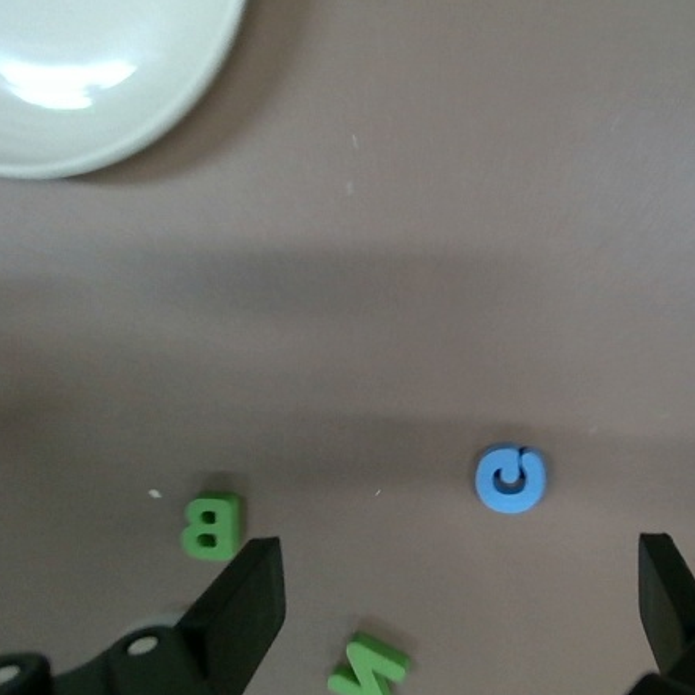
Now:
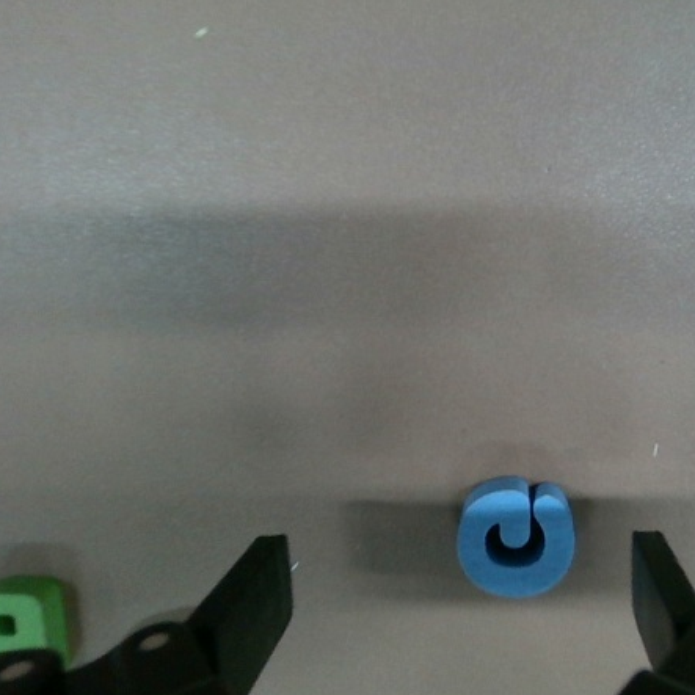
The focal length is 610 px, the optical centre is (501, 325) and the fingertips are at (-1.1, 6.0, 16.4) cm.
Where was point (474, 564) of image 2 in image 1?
[485, 490]
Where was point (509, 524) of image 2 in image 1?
[506, 469]
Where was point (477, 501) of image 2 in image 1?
[488, 454]
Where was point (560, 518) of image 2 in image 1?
[536, 467]
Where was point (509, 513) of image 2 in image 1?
[507, 463]
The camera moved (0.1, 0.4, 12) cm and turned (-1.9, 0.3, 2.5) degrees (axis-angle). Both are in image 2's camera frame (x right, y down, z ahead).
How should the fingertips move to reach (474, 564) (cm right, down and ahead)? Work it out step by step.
Same point in image 1: (485, 490)
Lens distortion: small
Without the rotation = (485, 490) rotated by (1.9, -0.3, -2.5) degrees = (489, 469)
Disparity in y = 469 − 564 = -95 px
Pixels from centre = 469 − 325 = 144 px
Depth = (focal length × move down − pixels from centre × move ahead) ÷ disparity = (610 × 0.4 − 144 × 12) ÷ (-95) = (244 − 1728) ÷ (-95) = -1484 ÷ (-95) = 15.6 cm
Right of the camera = (x − centre x) × depth ÷ focal length = (474 − 501) × 15.6 ÷ 610 = -0.7 cm
Down from the camera = (y − centre y) × depth ÷ focal length = (564 − 325) × 15.6 ÷ 610 = 6.1 cm
From the fingertips = (right, down, depth) − fingertips = (-0.7, 6.1, 15.6) − (-1.1, 6.0, 16.4) = (0.4, 0.1, -0.8) cm
Would closing now pinch that exact spot? yes
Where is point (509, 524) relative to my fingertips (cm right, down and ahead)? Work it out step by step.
Same point in image 1: (506, 469)
Lens distortion: small
Without the rotation = (506, 469) rotated by (1.9, -0.3, -2.5) degrees = (509, 448)
Disparity in y = 448 − 524 = -76 px
Pixels from centre = 448 − 325 = 123 px
Depth = (focal length × move down − pixels from centre × move ahead) ÷ disparity = (610 × 0.4 − 123 × 12) ÷ (-76) = (244 − 1476) ÷ (-76) = -1232 ÷ (-76) = 16.2 cm
Right of the camera = (x − centre x) × depth ÷ focal length = (509 − 501) × 16.2 ÷ 610 = 0.2 cm
Down from the camera = (y − centre y) × depth ÷ focal length = (524 − 325) × 16.2 ÷ 610 = 5.3 cm
From the fingertips = (right, down, depth) − fingertips = (0.2, 5.3, 16.2) − (-1.1, 6.0, 16.4) = (1.3, -0.7, -0.2) cm
Would closing now pinch that exact spot? yes
